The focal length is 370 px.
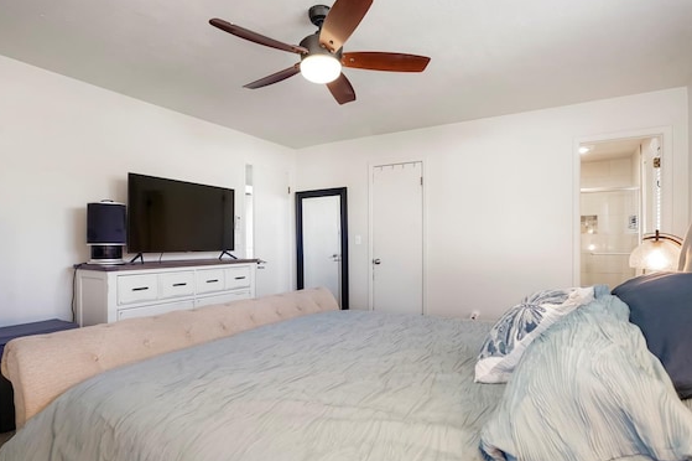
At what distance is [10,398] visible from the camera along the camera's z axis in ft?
7.40

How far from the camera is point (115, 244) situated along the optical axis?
2.97m

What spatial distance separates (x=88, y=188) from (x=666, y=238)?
14.9 ft

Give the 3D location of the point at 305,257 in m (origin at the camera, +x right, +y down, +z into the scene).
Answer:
(-0.58, 0.39, 5.20)

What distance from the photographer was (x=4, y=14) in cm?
219

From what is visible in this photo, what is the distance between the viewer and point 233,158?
445 cm

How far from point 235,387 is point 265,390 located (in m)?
0.11

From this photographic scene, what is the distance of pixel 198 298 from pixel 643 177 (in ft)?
16.8

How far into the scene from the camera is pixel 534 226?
3815 mm

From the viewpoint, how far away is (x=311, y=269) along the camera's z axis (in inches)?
203

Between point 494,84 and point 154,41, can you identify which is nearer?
point 154,41

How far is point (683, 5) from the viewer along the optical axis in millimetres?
2160

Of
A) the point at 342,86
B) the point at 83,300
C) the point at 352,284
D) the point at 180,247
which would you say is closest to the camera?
the point at 342,86

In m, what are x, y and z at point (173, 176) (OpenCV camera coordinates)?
(-1.79, -0.55, 3.79)

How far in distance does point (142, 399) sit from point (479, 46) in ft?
9.15

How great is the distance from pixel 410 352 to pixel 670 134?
346 cm

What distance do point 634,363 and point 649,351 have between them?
0.16 metres

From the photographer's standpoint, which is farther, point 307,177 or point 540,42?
point 307,177

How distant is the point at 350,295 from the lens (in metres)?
4.85

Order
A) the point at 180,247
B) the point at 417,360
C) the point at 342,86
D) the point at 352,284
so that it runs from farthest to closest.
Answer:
the point at 352,284 → the point at 180,247 → the point at 342,86 → the point at 417,360

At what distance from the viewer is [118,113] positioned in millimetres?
3324

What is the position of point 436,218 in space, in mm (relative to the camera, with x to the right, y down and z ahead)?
(1066, -134, 4327)

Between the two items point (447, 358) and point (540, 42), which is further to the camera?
point (540, 42)
